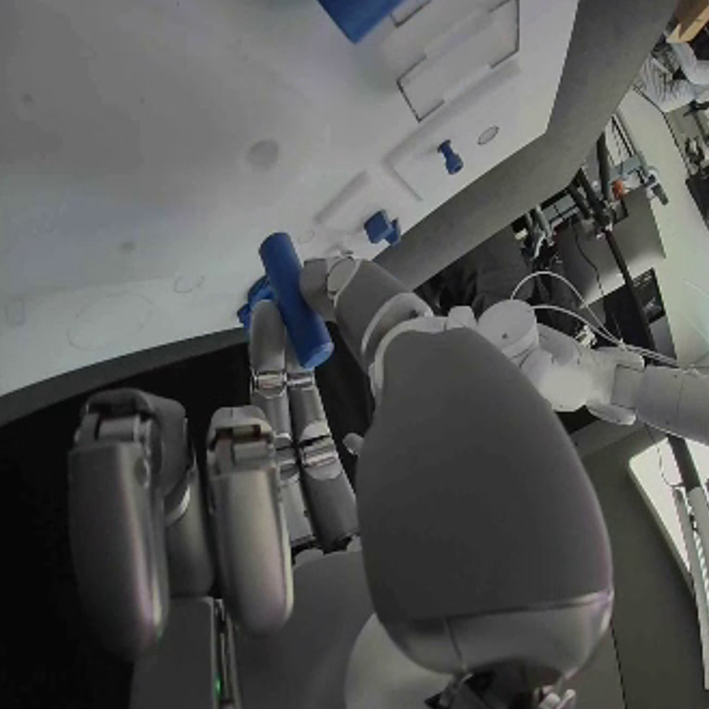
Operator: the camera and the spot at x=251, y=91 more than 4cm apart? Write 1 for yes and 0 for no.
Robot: 1
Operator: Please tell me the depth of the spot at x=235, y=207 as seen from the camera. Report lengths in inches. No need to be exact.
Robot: 6in
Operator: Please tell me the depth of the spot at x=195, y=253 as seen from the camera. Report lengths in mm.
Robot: 157mm
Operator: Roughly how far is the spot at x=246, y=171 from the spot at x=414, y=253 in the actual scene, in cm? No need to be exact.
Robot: 39cm
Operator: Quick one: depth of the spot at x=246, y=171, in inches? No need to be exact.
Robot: 5in
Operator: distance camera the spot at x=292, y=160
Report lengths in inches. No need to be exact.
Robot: 5in
